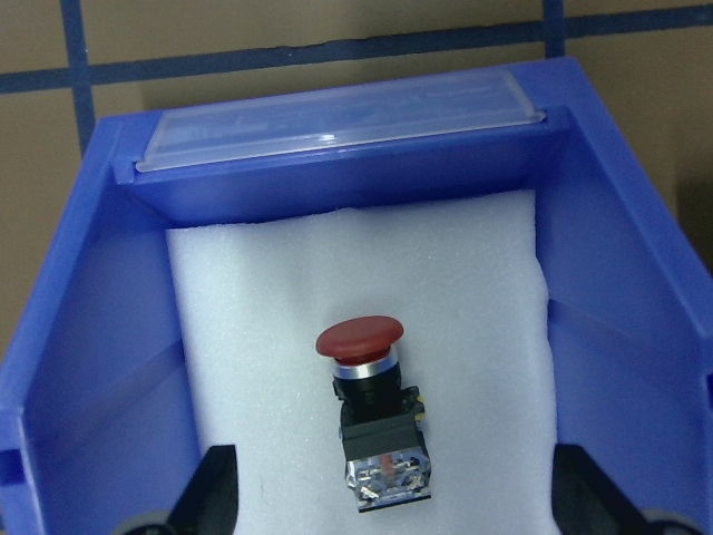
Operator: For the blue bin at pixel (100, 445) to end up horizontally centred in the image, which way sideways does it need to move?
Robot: Right.
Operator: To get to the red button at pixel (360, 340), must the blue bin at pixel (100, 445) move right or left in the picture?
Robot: Right.
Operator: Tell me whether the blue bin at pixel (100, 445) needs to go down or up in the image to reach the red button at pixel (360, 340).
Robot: Up.
